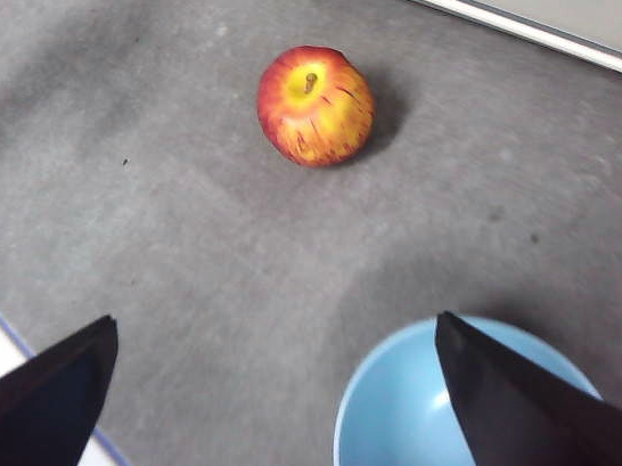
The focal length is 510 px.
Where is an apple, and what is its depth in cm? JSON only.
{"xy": [316, 105], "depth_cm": 30.8}
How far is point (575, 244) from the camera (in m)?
0.291
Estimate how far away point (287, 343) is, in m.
0.323
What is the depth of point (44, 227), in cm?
42.1
